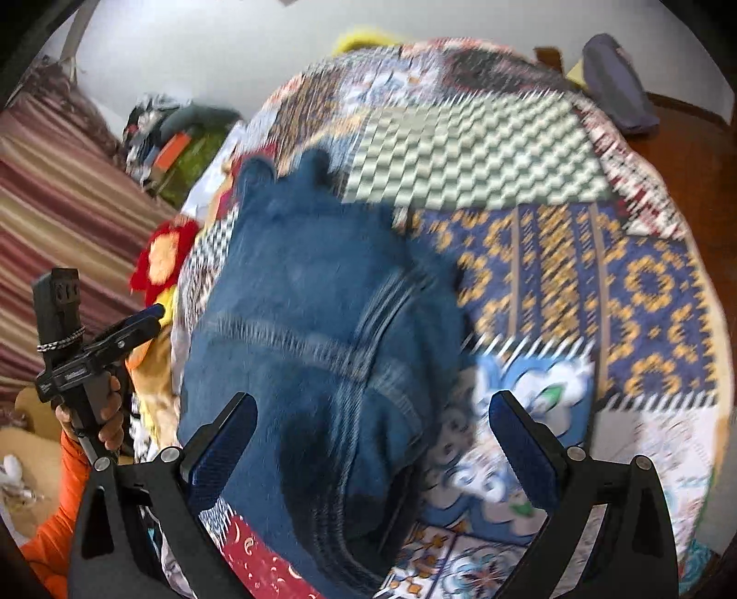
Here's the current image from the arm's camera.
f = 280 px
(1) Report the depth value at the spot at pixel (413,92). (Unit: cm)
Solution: roughly 32.2 cm
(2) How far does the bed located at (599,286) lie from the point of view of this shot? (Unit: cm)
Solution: roughly 15.0 cm
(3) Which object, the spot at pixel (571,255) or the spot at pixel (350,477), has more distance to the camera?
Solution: the spot at pixel (571,255)
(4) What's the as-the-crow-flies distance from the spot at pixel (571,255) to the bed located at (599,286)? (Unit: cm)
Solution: roughly 3.1 cm
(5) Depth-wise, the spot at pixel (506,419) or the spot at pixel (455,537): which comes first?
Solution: the spot at pixel (506,419)
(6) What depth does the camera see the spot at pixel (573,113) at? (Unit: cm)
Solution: roughly 20.4 cm
